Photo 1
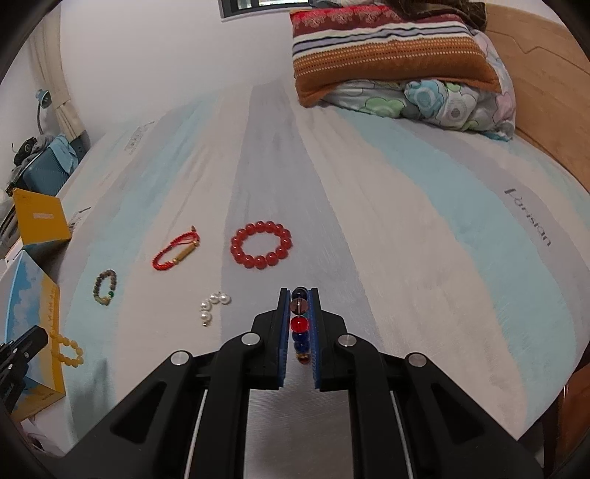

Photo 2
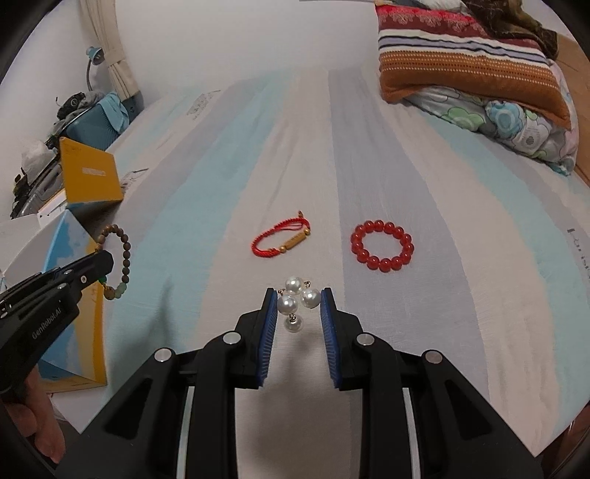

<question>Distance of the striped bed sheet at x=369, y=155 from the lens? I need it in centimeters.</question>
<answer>39.5</answer>
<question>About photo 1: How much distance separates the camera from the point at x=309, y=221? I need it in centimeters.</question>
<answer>29.3</answer>
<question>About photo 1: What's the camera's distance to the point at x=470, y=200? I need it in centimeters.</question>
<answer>29.2</answer>
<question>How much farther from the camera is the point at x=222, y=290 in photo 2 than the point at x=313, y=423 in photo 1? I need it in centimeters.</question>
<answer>9.3</answer>
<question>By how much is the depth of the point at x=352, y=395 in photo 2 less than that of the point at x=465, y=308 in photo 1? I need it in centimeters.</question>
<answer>2.9</answer>
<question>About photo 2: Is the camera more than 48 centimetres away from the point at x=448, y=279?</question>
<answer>no</answer>
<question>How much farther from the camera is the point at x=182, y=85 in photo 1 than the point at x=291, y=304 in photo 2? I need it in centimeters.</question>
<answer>69.1</answer>
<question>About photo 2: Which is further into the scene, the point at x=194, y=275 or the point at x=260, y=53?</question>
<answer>point at x=260, y=53</answer>
